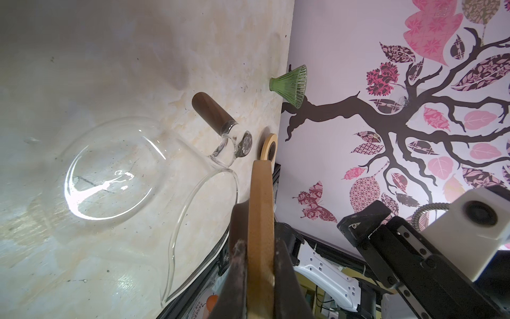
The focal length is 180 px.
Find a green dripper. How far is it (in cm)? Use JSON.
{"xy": [289, 85], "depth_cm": 41.2}
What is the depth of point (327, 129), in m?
0.62
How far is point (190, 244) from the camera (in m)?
0.30
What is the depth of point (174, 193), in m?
0.24
